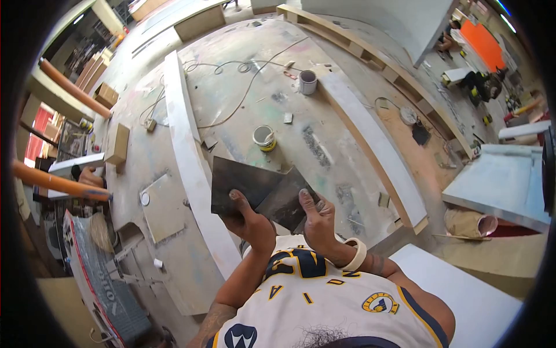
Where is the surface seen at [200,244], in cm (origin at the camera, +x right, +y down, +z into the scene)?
(-70.6, 60.6, 127.6)

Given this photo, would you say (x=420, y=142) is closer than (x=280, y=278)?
No

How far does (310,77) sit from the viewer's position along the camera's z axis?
1337mm

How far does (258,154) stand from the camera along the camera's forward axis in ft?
4.844

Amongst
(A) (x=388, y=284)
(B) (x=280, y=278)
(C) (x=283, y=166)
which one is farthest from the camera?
(C) (x=283, y=166)

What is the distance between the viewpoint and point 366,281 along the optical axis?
0.867 feet

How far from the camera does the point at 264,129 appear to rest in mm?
1343

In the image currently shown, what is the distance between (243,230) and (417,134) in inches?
76.97

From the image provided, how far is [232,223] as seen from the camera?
301mm

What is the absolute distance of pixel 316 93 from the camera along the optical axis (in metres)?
1.508

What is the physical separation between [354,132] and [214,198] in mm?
1362

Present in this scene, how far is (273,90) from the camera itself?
5.187 ft

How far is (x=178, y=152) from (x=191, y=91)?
0.929 m

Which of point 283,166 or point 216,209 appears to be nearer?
point 216,209

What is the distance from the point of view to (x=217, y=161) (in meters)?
0.277

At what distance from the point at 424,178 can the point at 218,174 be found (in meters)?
1.907

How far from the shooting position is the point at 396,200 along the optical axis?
1.240 metres

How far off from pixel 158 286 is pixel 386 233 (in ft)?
7.498

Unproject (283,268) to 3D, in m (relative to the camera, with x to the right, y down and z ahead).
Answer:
(-0.005, 0.221, 0.363)

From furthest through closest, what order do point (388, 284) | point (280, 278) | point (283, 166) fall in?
1. point (283, 166)
2. point (280, 278)
3. point (388, 284)

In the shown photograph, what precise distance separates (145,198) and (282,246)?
1684 mm

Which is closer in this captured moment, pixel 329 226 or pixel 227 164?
pixel 227 164

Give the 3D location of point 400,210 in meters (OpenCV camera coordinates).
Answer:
(0.951, 0.318, 1.214)
